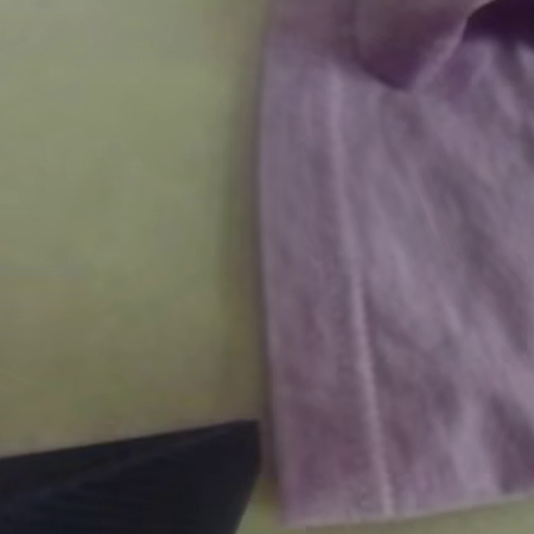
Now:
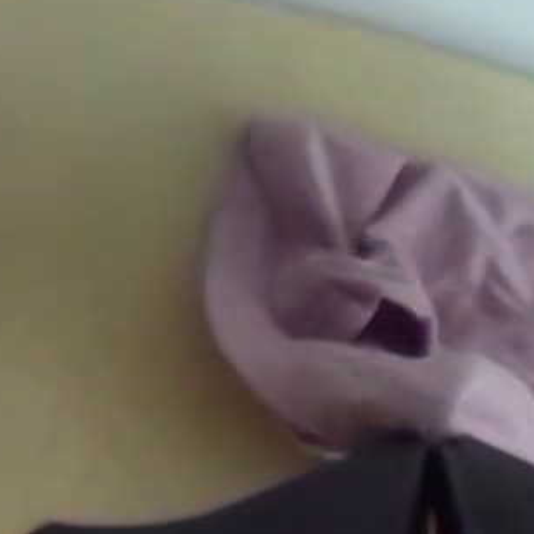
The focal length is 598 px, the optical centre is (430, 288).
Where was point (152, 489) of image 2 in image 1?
[253, 220]
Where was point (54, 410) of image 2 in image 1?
[107, 164]
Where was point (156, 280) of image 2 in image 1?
[219, 9]
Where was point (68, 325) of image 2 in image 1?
[116, 75]
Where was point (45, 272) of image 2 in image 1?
[82, 38]
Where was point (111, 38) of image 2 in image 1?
out of view
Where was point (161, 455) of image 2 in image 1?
[259, 177]
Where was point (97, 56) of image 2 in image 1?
out of view
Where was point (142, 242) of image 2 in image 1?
out of view
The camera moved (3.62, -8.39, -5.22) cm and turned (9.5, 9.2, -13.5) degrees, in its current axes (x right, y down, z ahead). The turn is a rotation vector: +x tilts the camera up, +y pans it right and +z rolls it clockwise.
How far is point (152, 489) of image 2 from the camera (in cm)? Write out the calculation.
Same point in image 1: (253, 220)
Lens distortion: too large to triangulate
Estimated depth ≈ 20.2 cm
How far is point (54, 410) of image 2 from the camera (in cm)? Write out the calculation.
Same point in image 1: (107, 164)
Lens distortion: too large to triangulate
Estimated depth ≈ 19.7 cm
